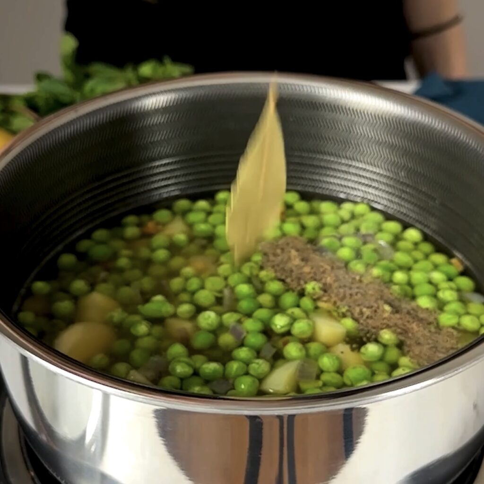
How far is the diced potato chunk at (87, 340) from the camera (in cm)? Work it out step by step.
Opposite edges: (54, 341), (114, 341)
True size ≈ 2.4 cm
Size in the image = 114 - 54 = 60 px
Focal length ≈ 1420 px
Depth = focal length × true size / size in the image = 1420 × 2.4 / 60 = 56.8 cm
